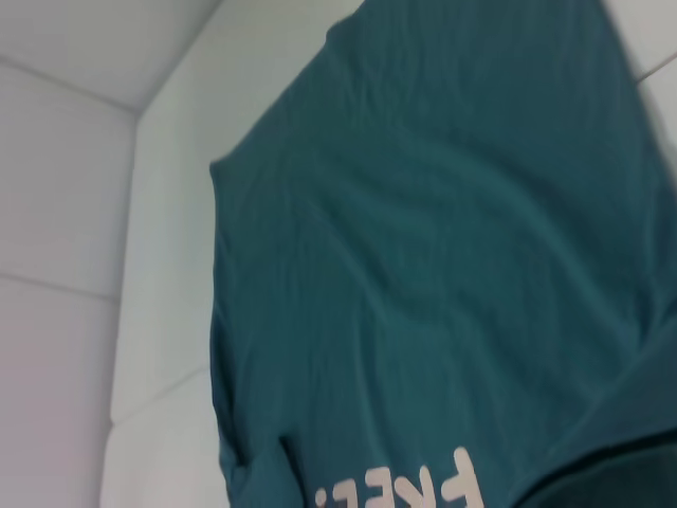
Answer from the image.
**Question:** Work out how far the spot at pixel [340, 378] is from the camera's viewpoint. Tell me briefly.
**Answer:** 53.3cm.

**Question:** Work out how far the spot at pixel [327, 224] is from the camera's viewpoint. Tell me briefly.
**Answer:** 60.6cm.

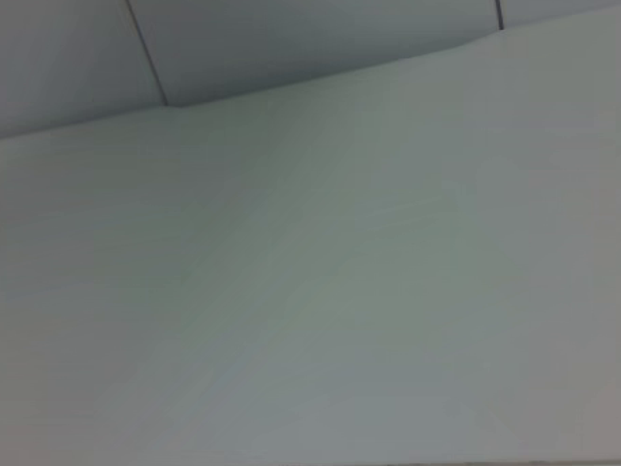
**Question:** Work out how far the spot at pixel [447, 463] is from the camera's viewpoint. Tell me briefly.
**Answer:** 36.1cm.

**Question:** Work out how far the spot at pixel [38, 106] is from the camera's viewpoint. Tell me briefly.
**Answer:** 102.9cm.

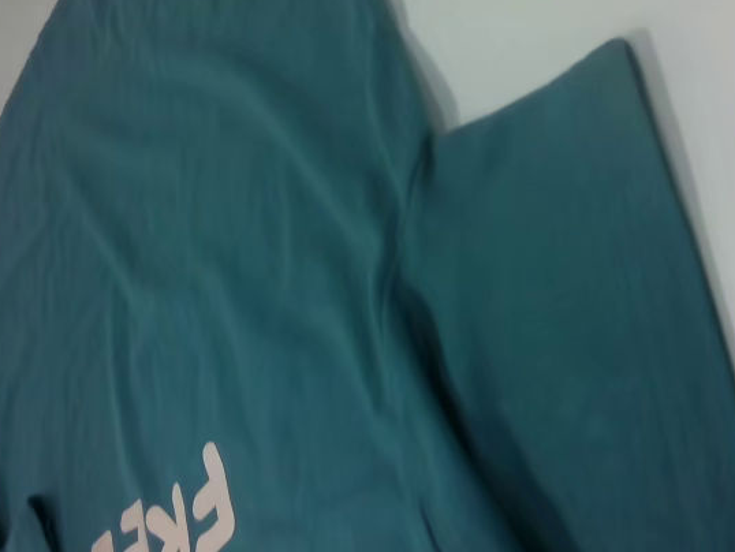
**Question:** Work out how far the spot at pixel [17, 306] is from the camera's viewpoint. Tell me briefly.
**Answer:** 64.3cm.

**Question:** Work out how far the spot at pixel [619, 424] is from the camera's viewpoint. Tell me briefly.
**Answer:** 22.6cm.

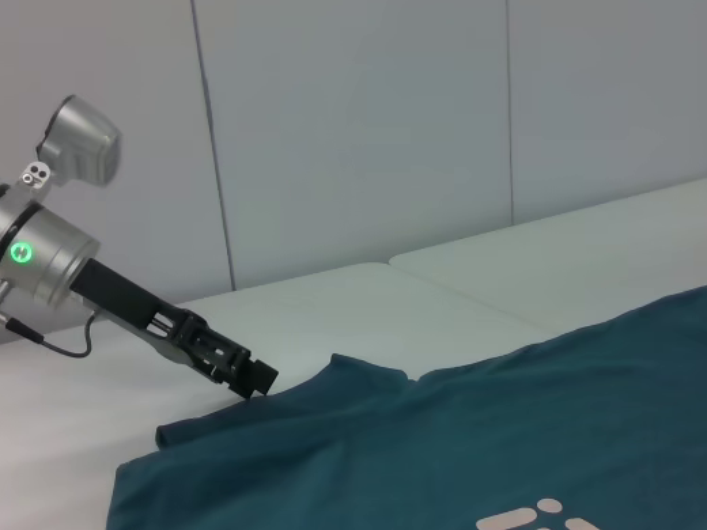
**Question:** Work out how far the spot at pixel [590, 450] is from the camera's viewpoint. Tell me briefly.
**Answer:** 50.6cm.

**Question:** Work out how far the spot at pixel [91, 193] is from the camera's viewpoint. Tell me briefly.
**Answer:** 85.2cm.

